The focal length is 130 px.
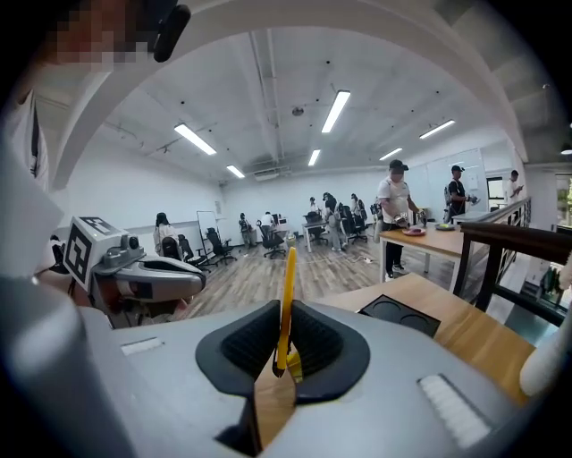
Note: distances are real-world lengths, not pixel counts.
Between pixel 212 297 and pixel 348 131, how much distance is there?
5788 mm

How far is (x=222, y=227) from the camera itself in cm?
547.2

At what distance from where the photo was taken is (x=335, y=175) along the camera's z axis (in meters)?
5.194

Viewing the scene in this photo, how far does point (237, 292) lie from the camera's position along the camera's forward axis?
7.194 ft

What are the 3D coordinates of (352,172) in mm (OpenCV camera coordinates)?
(2881, -2602, 5128)

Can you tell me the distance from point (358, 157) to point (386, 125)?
1.828 metres

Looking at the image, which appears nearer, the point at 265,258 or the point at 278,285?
the point at 278,285

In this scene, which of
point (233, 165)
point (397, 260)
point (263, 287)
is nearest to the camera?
point (397, 260)

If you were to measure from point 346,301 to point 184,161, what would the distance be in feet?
16.159

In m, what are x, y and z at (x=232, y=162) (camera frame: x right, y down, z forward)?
(-1.855, -2.527, 4.325)

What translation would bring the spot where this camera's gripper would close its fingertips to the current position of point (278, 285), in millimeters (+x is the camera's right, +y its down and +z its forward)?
(-105, 852, 2133)

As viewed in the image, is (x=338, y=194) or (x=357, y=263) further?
(x=338, y=194)

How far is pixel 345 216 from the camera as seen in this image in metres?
3.237

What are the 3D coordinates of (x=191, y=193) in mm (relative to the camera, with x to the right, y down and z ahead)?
(-3092, -1315, 3881)

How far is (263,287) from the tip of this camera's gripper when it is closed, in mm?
2357

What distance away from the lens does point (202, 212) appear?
3815 mm

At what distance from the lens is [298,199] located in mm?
5402

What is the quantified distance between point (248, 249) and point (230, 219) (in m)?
1.574

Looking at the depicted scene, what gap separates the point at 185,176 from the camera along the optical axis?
358.6cm

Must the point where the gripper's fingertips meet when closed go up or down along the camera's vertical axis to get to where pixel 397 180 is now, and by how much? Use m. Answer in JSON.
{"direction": "up", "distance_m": 0.733}

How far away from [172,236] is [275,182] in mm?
4365

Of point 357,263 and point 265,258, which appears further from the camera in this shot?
point 265,258

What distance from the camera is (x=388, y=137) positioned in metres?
3.746

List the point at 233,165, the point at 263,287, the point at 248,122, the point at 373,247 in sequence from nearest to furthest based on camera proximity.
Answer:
the point at 263,287 < the point at 248,122 < the point at 373,247 < the point at 233,165

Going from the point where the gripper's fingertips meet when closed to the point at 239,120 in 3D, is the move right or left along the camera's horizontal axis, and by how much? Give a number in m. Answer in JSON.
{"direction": "left", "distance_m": 1.017}

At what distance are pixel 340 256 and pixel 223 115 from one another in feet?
13.335

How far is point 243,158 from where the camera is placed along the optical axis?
4285 mm
